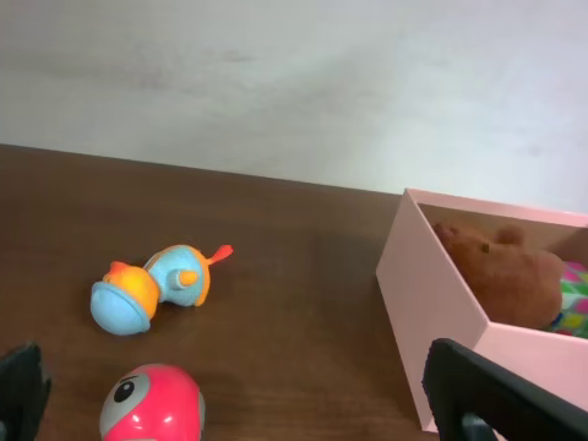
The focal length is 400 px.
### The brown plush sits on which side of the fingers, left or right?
Right

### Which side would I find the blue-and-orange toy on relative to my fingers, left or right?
Left

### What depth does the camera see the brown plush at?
324 millimeters

